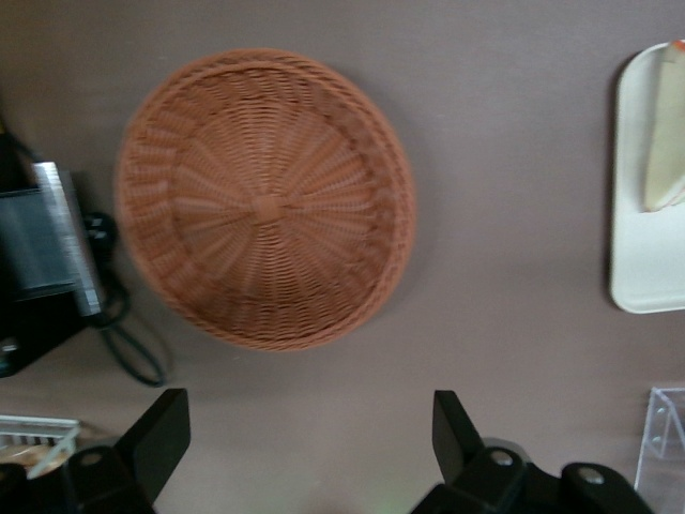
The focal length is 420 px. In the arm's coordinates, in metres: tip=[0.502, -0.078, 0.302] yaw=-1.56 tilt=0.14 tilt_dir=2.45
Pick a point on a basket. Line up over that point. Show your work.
Basket: at (265, 197)
Where the gripper would land: (357, 237)
Offset right in the image ≈ -0.096 m
Offset up in the image ≈ 0.043 m
Image right, in the arm's axes = (cos(yaw), sin(yaw)) = (cos(-1.56), sin(-1.56)) = (0.011, -1.000)
Image up, in the arm's axes = (-sin(yaw), cos(yaw)) = (1.000, 0.011)
Move = offset right · image right + offset up · image up = -0.096 · (0.011, -1.000) + 0.043 · (1.000, 0.011) = (0.042, 0.096) m
New position = tip + move = (0.502, -0.078) + (0.042, 0.096) = (0.544, 0.018) m
Distance to move = √(0.042² + 0.096²) = 0.105 m
Lined up before the move (within 0.02 m)? 0.105 ≥ 0.02, so no
